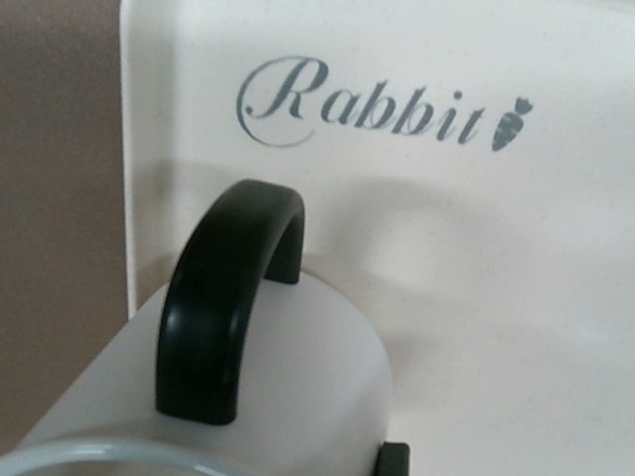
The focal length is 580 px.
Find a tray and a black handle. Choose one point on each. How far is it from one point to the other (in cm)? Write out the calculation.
Tray: pixel (586, 181), depth ≈ 17.7 cm
Black handle: pixel (248, 238), depth ≈ 10.7 cm
Gap in the image plane ≈ 8.7 cm
Depth gap = 17.7 - 10.7 = 7.0 cm
Distance = √(gap in the image plane² + depth gap²) = √(8.7² + 7.0²) = 11.2 cm
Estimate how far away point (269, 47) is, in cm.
16.3
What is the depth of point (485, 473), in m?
0.22
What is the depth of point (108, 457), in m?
0.10
